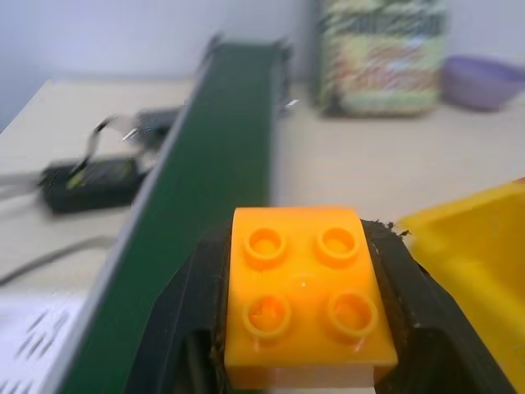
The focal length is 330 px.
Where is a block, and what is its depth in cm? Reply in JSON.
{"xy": [306, 294], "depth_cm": 6.8}
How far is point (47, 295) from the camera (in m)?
0.253
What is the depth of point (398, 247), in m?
0.074
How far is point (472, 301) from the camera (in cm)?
17.0
